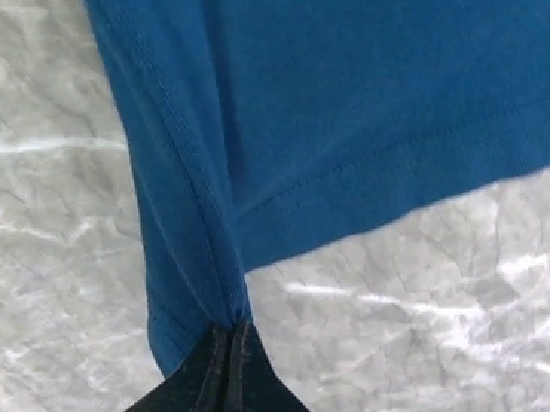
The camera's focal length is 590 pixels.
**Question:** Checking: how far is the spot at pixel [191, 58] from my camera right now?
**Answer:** roughly 15.2 cm

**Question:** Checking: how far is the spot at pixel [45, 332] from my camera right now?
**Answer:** roughly 18.4 cm

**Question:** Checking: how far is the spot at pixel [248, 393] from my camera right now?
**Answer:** roughly 9.4 cm

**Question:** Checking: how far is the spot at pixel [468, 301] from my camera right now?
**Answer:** roughly 22.3 cm

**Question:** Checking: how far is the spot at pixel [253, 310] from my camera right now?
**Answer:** roughly 20.0 cm

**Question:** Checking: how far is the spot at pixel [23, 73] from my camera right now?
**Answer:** roughly 14.7 cm

